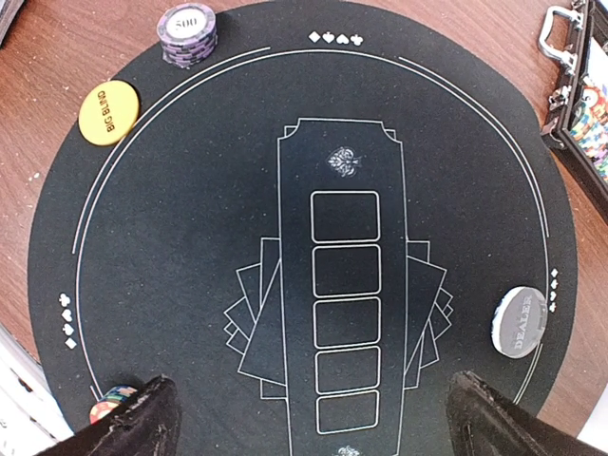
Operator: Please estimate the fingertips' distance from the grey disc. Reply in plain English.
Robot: 8.5 inches away.
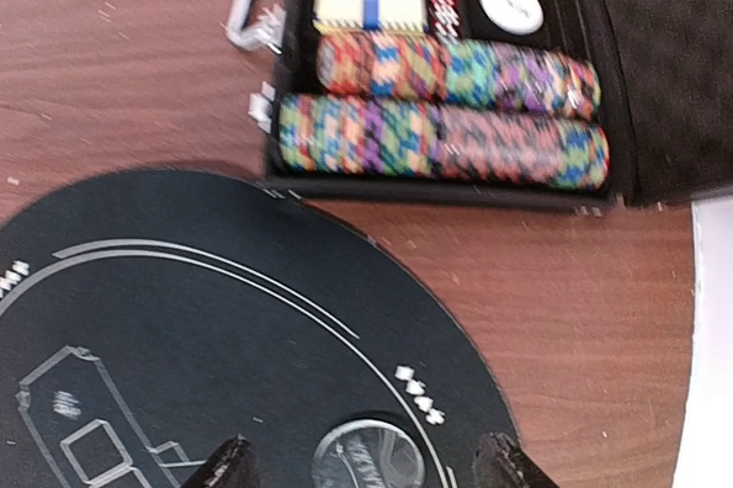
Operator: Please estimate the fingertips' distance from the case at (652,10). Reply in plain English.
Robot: 11.5 inches away.
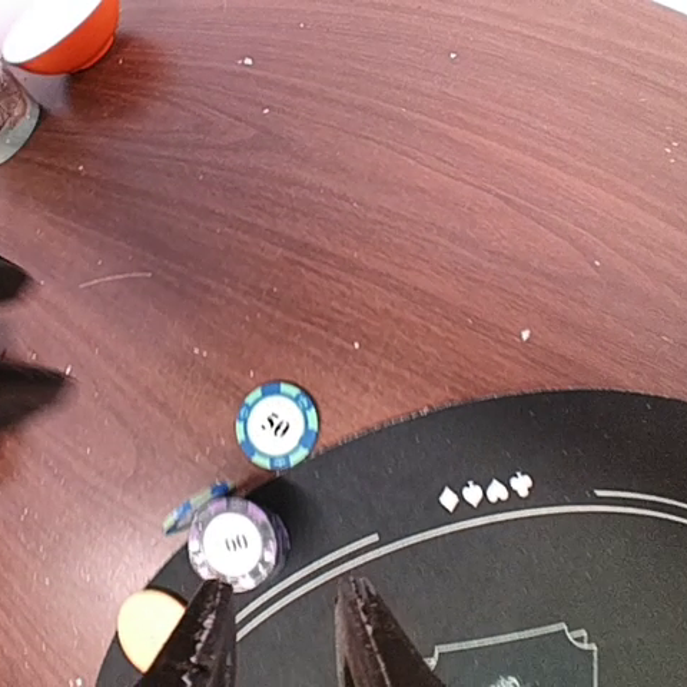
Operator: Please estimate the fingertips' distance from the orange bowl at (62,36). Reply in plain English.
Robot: 15.6 inches away.
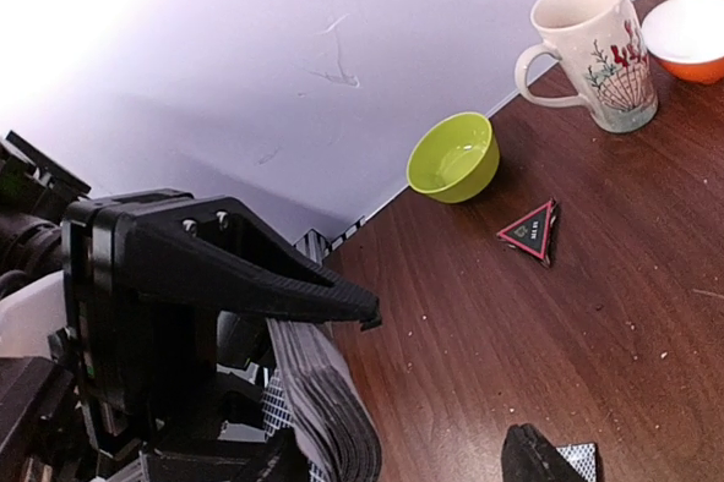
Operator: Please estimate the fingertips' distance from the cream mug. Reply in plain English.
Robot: 12.6 inches away.
